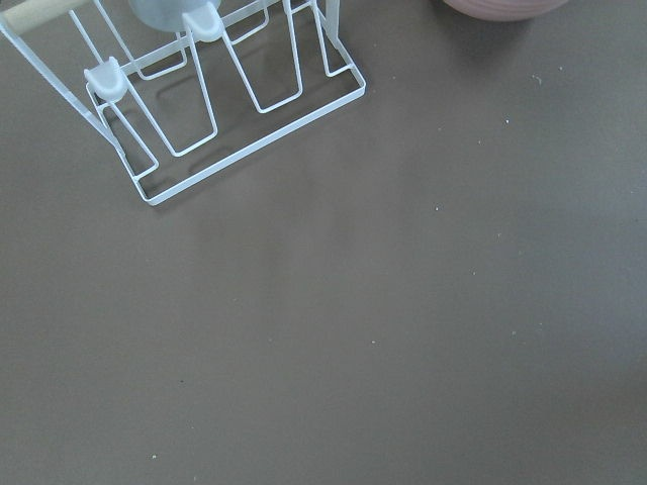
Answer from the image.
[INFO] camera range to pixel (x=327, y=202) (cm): 42.8
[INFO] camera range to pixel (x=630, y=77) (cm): 45.6
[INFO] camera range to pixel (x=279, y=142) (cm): 43.9
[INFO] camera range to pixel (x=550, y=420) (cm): 39.2
